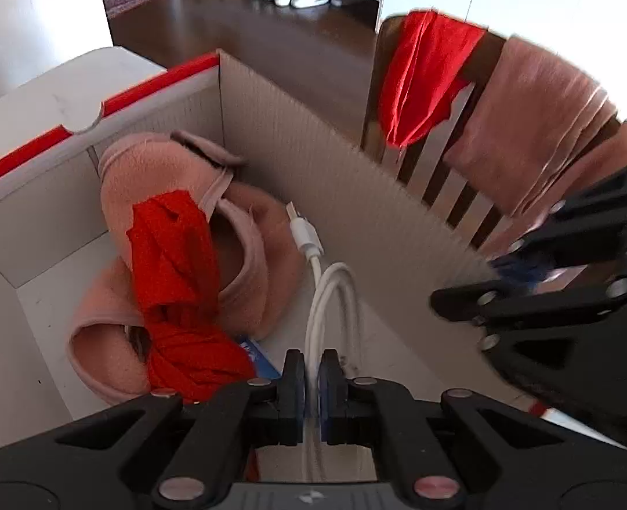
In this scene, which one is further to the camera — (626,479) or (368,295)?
(368,295)

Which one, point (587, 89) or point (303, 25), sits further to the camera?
point (303, 25)

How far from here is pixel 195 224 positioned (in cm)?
19.7

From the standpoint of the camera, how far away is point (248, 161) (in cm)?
30.2

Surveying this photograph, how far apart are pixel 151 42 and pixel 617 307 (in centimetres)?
214.4

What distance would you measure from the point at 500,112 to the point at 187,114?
0.391 meters

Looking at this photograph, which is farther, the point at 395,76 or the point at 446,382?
the point at 395,76

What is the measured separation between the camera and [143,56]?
1.722 m

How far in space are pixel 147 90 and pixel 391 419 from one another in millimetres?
239

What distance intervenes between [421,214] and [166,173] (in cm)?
13.9

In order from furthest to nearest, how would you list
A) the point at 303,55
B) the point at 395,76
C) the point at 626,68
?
the point at 303,55
the point at 626,68
the point at 395,76

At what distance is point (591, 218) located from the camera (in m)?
0.143

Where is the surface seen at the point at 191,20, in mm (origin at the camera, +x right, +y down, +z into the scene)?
(-614, -1185, 1920)

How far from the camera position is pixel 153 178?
229 mm

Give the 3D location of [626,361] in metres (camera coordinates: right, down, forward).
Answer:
(0.077, 0.026, 0.085)

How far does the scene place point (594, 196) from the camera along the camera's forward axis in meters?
0.150

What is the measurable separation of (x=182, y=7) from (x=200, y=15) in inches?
6.35

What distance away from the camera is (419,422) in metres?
0.081

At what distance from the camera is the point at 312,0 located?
6.511 feet

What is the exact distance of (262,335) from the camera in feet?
0.814

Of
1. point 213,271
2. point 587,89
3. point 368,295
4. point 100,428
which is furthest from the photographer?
point 587,89

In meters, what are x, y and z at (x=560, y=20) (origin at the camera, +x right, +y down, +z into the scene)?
(0.917, -0.870, 1.258)

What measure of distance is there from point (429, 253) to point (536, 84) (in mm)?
372
